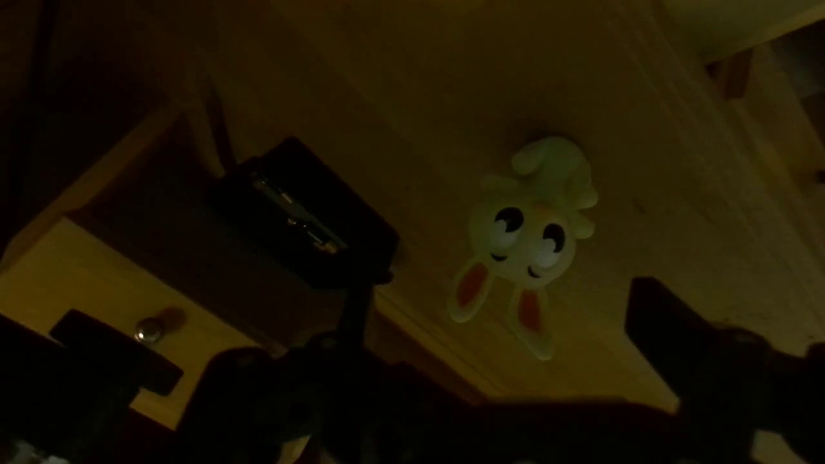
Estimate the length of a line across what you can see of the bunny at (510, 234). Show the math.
True size ≈ 5.7 cm
Opposite edges: (470, 220), (574, 256)
Apparent size = √((574 − 470)² + (256 − 220)²) = 110 px
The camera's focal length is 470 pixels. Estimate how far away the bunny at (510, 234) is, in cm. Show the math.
Depth = focal length × true size / apparent size = 470 × 5.7 / 110 = 24.4 cm
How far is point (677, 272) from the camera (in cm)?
34.6
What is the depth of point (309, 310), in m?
0.557
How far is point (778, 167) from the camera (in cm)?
26.0
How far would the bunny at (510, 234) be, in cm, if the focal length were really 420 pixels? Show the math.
Depth = focal length × true size / apparent size = 420 × 5.7 / 110 = 21.8 cm
